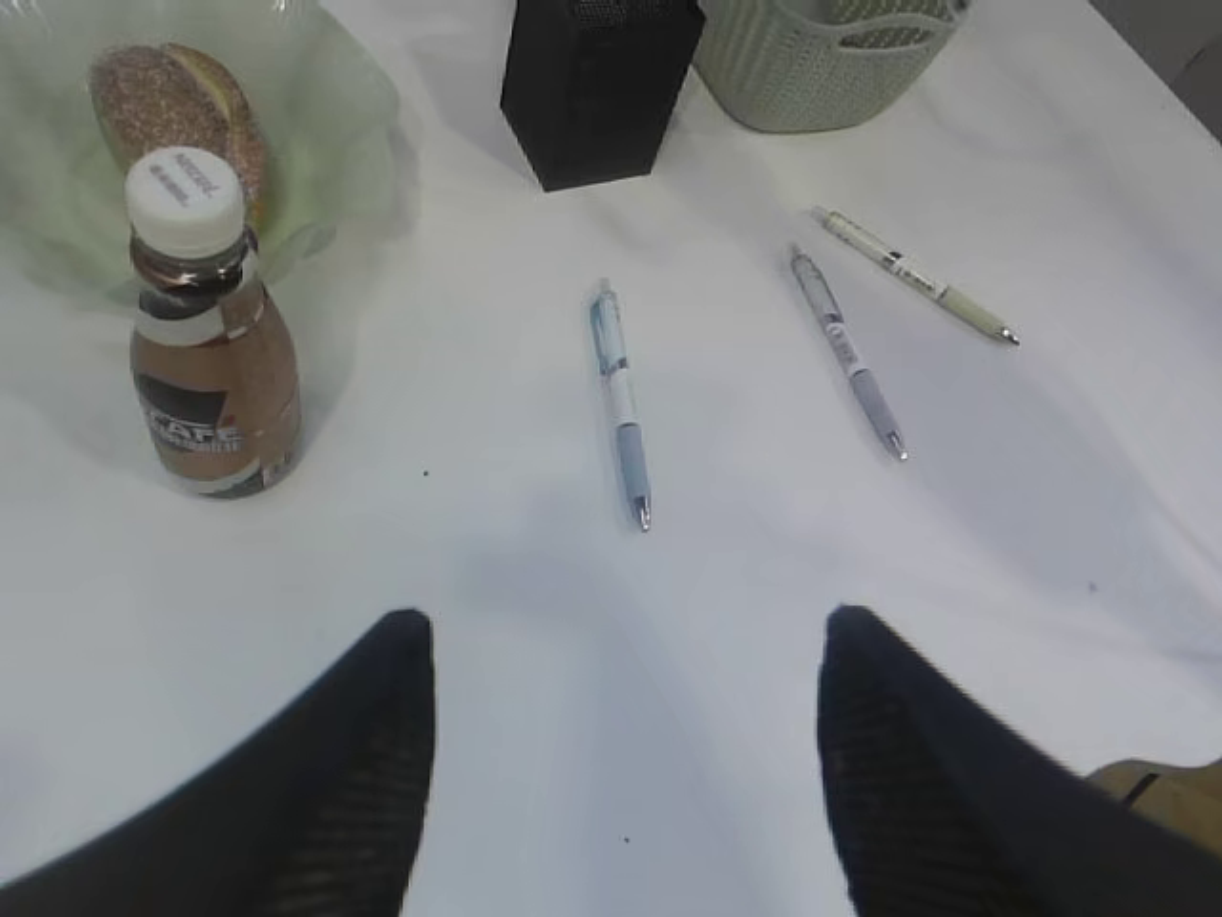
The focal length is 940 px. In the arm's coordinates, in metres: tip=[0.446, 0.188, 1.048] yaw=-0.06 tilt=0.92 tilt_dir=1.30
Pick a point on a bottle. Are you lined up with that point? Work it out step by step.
Bottle: pixel (214, 362)
Where the gripper would land if lowered vertically: (419, 869)
Offset right in the picture ≈ -0.095 m
Offset up in the picture ≈ 0.148 m
Picture right, in the arm's axes = (cos(yaw), sin(yaw)) = (cos(-0.06), sin(-0.06)) = (0.998, -0.060)
Picture up, in the arm's axes = (-sin(yaw), cos(yaw)) = (0.060, 0.998)
Move = offset right × picture right + offset up × picture up = -0.095 × (0.998, -0.060) + 0.148 × (0.060, 0.998) = (-0.086, 0.153) m
Goal = tip + move = (0.446, 0.188) + (-0.086, 0.153) = (0.360, 0.341) m
Length of the move = √((-0.086)² + 0.153²) = 0.176 m
Lined up (within 0.02 m)? 0.176 ≥ 0.02, so no
